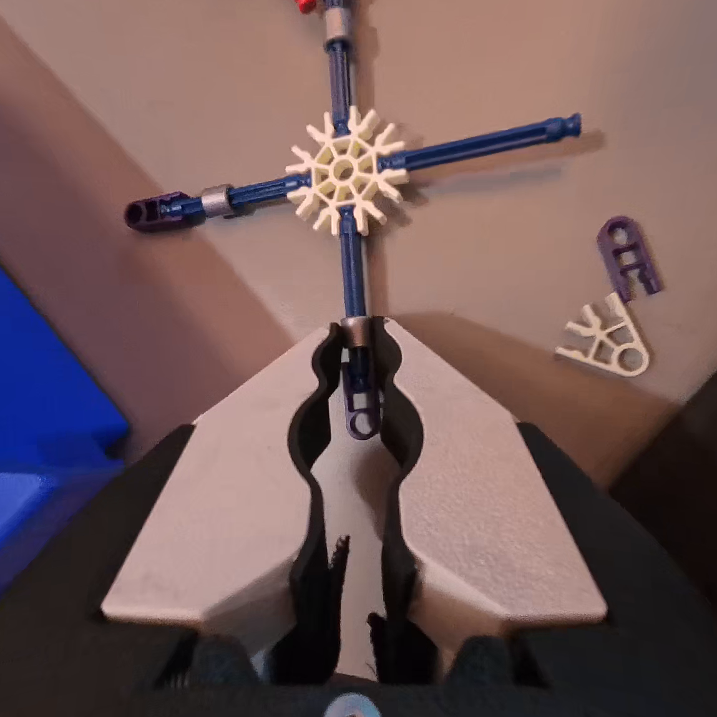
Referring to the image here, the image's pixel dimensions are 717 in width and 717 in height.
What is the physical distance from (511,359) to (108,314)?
0.461ft

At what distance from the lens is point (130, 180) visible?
0.598ft

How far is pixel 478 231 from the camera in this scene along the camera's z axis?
0.510 ft

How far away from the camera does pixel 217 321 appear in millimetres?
173

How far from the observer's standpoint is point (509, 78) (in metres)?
0.156

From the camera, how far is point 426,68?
162 mm

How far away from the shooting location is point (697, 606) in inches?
2.48

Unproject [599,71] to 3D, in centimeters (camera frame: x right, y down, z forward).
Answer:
(7.0, -8.4, 15.0)

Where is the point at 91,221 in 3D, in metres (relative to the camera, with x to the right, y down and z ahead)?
(-0.098, -0.050, 0.185)

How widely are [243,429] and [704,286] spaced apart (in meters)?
0.132

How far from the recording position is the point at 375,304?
0.161m

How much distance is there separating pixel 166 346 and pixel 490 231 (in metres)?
0.115

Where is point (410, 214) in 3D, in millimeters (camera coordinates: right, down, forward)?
(16, -45, 160)

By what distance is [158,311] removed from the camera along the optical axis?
0.177m

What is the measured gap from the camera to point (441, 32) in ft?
0.529
